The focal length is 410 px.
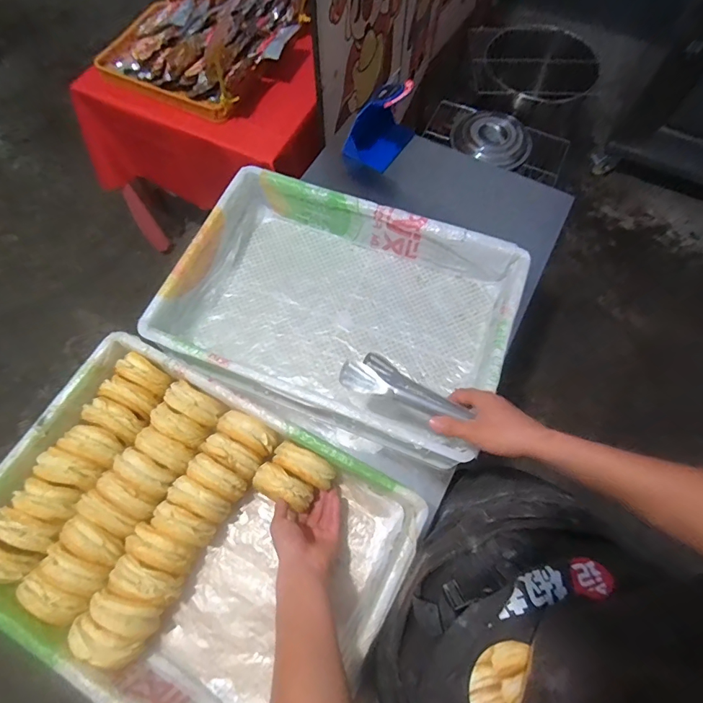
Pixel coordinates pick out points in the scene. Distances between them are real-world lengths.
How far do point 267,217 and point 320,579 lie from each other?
73.3 cm

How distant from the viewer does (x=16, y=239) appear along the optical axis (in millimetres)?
1938

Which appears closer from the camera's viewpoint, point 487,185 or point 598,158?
point 487,185

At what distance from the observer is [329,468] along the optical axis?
642 millimetres

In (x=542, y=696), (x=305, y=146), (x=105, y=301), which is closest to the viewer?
(x=542, y=696)

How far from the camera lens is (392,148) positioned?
3.448 ft

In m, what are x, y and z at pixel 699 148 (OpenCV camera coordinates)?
(1.535, -0.893, 1.821)

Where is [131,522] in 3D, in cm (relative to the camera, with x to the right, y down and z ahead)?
(-33.6, 26.1, 62.8)

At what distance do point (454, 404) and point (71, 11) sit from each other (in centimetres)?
272.0

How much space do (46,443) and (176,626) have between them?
1.152 feet

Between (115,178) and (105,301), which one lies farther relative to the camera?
(105,301)

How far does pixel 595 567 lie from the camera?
14.42 inches

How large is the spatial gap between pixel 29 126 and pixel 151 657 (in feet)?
7.865

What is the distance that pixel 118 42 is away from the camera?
1277mm

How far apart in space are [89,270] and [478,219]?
65.25 inches

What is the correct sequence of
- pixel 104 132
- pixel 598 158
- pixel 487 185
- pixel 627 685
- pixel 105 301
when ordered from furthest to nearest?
pixel 598 158 > pixel 105 301 > pixel 104 132 > pixel 487 185 > pixel 627 685

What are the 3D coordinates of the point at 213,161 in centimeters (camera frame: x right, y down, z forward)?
(-41.9, -57.6, 124.6)

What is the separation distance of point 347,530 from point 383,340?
0.358m

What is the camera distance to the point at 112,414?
0.665 meters

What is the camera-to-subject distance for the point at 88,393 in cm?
68.7

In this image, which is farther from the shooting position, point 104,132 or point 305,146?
point 104,132

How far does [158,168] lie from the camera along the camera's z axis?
1.410 metres

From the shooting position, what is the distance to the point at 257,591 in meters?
0.654
